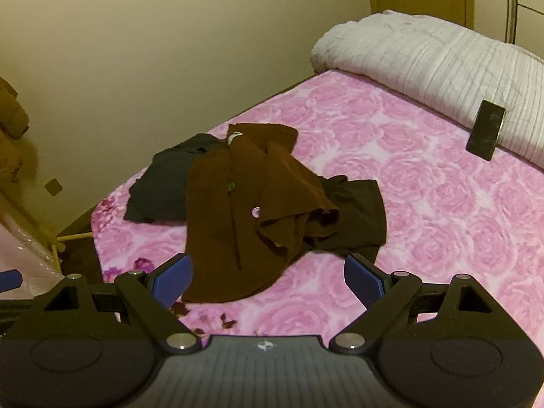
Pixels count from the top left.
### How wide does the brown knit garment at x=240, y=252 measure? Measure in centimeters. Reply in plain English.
Width-wise, the brown knit garment at x=240, y=252 comes in at 28.2 cm.

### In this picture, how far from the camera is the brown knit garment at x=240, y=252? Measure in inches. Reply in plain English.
Relative to the camera, the brown knit garment at x=240, y=252 sits at a depth of 17.8 in.

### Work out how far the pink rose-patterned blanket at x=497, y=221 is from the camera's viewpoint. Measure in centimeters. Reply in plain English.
In camera coordinates, the pink rose-patterned blanket at x=497, y=221 has a depth of 44.0 cm.

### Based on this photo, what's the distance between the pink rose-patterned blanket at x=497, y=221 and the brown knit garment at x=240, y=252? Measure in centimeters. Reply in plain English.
distance from the pink rose-patterned blanket at x=497, y=221 to the brown knit garment at x=240, y=252 is roughly 50.7 cm

